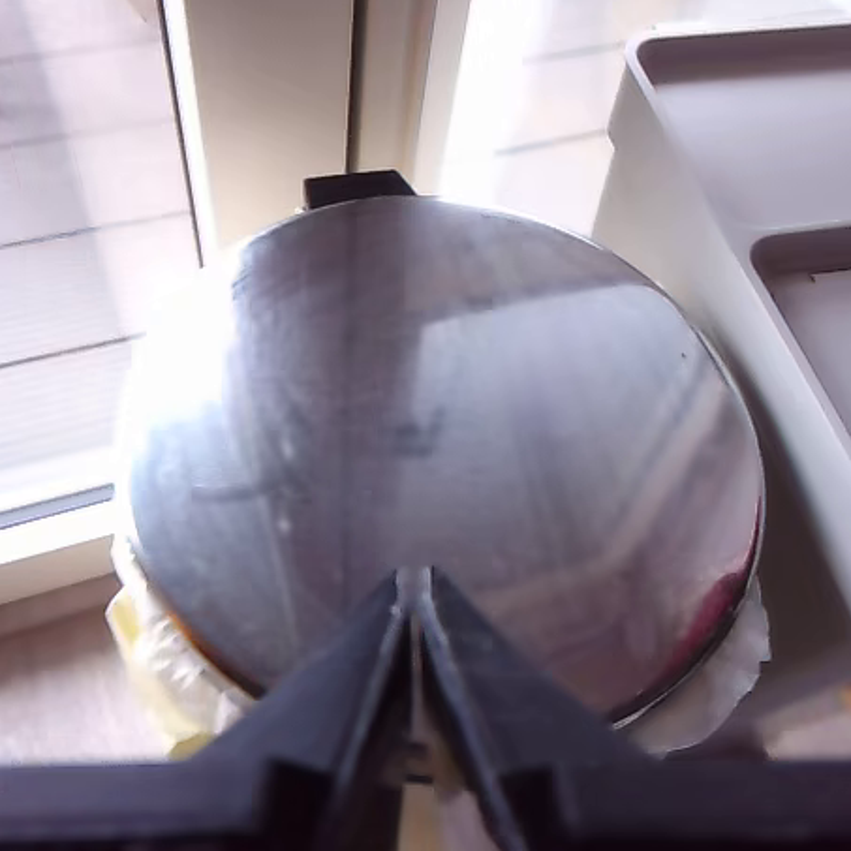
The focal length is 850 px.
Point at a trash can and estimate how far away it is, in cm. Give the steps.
Location: (431, 459)
Edges: (118, 464), (762, 476)
Apparent size = √((762 - 118)² + (476 - 464)²) = 644 px
Actual size ≈ 28.6 cm
Distance from the camera = focal length · actual size / apparent size = 850 · 28.6 / 644 = 37.7 cm
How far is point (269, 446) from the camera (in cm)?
37.3
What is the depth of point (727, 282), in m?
0.445
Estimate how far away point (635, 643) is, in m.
0.335
